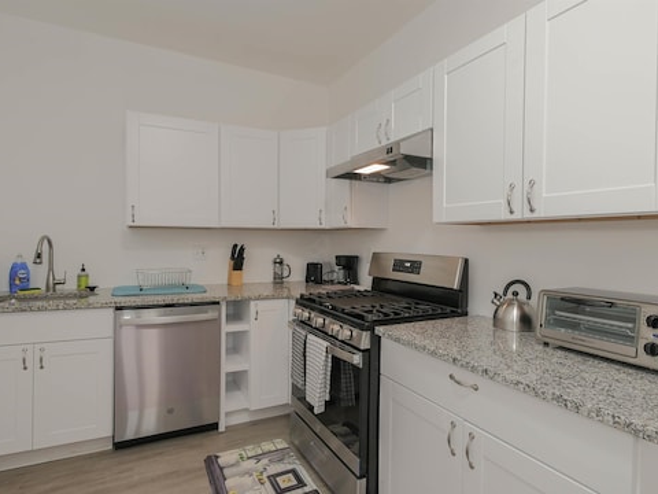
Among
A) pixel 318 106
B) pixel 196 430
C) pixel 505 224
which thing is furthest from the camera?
pixel 318 106

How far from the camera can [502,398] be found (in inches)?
47.4

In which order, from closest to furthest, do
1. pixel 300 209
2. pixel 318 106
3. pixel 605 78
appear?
1. pixel 605 78
2. pixel 300 209
3. pixel 318 106

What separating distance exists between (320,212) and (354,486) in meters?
1.88

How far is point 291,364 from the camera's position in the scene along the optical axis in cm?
269

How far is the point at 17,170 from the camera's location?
8.35 feet

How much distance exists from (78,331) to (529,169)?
98.8 inches

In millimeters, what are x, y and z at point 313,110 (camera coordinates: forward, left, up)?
(3600, 161, 1325)

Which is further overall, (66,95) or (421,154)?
(66,95)

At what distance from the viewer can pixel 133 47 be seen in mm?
2870

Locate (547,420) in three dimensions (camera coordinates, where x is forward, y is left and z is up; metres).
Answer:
(1.07, -0.62, -0.49)

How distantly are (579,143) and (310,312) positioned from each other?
61.2 inches

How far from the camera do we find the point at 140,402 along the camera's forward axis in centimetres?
233

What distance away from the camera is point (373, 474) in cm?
177

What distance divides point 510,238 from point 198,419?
7.42 ft

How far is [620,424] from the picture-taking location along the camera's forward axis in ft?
2.89

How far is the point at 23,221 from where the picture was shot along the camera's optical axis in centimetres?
256

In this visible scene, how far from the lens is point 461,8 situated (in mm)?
2178

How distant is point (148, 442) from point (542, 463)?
232cm

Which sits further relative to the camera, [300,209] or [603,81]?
[300,209]

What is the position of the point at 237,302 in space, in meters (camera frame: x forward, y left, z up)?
(2.88, 0.72, -0.44)

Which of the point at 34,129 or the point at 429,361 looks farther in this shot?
the point at 34,129

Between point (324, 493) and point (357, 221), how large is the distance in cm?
172
